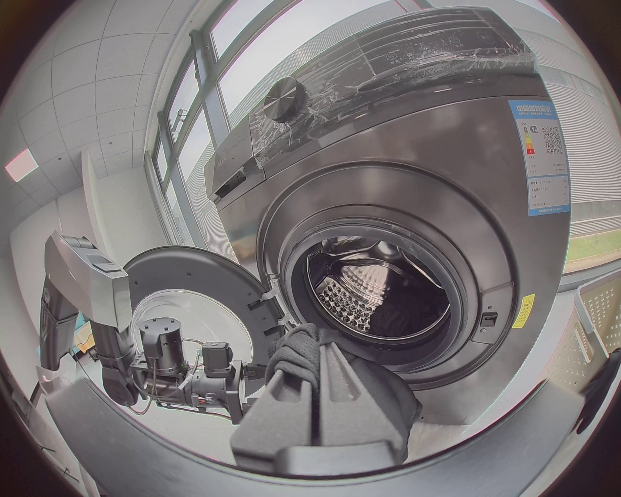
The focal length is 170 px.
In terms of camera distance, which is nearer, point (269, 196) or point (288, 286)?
point (269, 196)

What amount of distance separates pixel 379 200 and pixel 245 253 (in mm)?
302

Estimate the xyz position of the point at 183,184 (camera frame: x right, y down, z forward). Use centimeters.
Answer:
(-186.1, -93.0, 200.5)

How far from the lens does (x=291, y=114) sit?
0.170 m

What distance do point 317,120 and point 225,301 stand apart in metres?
0.345

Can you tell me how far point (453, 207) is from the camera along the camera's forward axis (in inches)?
5.26

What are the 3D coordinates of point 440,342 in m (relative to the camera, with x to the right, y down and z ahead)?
(0.210, 0.154, 0.207)

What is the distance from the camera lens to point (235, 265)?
12.84 inches

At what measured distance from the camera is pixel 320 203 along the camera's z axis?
222mm

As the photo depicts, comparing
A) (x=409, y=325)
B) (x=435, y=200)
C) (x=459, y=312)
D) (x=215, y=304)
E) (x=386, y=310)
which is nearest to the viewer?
(x=435, y=200)

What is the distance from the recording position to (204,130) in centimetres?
131.2

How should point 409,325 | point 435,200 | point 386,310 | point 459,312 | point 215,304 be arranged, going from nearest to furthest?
1. point 435,200
2. point 459,312
3. point 215,304
4. point 409,325
5. point 386,310

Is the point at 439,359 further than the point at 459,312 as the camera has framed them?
Yes

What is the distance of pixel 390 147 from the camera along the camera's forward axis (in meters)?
0.141

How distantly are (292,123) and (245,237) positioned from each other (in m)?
0.242

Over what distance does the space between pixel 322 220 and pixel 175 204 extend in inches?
133.93

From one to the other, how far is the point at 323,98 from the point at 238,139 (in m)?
0.170

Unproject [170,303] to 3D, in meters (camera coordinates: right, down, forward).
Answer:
(-0.279, 0.111, 0.264)

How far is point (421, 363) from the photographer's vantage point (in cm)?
22.6

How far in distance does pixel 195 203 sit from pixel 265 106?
240.7 cm

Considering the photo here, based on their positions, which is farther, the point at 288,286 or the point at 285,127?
the point at 288,286

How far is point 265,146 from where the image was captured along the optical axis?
209 millimetres

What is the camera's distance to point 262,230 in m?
0.305
